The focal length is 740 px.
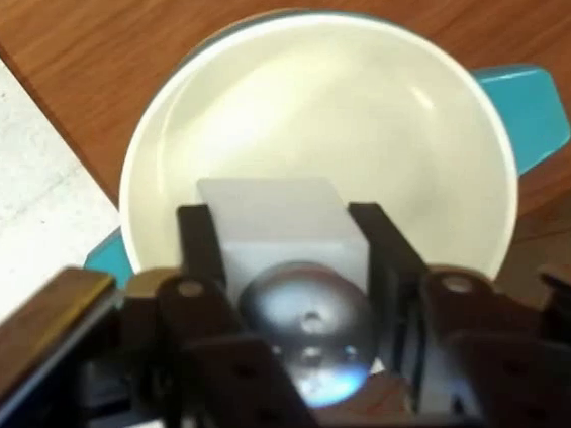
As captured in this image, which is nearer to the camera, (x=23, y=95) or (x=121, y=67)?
(x=121, y=67)

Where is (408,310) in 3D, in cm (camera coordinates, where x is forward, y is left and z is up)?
(14.2, -2.2, -1.7)

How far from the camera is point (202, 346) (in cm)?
10.2

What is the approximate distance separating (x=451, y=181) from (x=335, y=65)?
0.173 feet

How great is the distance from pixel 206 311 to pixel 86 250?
1006 mm

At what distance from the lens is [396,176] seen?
264 millimetres

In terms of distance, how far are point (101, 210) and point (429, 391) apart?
3.226 feet

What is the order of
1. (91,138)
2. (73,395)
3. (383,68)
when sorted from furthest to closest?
(91,138) > (383,68) > (73,395)

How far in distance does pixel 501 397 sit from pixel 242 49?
15.1 cm

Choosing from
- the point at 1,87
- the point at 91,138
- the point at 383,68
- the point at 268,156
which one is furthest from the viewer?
the point at 1,87

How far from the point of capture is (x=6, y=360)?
9.9 centimetres

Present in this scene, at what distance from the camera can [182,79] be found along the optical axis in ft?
0.735

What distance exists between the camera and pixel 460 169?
0.247 m

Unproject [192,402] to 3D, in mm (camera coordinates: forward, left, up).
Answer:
(102, 13, -26)

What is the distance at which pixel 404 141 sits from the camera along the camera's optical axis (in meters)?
0.258

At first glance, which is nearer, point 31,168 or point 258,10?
point 258,10

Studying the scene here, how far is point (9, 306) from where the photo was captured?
109.7 cm

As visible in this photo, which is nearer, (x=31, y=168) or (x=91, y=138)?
(x=91, y=138)

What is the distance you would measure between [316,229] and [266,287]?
0.064 ft

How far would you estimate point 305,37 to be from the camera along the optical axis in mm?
231

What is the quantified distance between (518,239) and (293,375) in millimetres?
183

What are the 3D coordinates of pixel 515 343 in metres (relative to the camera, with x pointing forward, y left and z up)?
(0.113, -0.032, -0.018)

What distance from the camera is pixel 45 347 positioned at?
10.3cm
